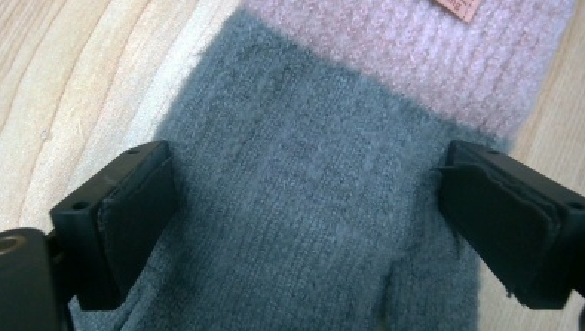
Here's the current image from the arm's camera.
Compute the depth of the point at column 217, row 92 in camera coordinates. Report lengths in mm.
100 mm.
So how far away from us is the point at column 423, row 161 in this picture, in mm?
98 mm.
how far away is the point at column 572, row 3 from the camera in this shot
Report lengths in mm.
117 mm.
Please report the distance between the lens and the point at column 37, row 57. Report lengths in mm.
113 mm.
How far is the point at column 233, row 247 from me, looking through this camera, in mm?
91 mm.
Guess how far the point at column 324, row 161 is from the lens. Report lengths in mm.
97 mm.
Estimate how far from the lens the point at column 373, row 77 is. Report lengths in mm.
103 mm.
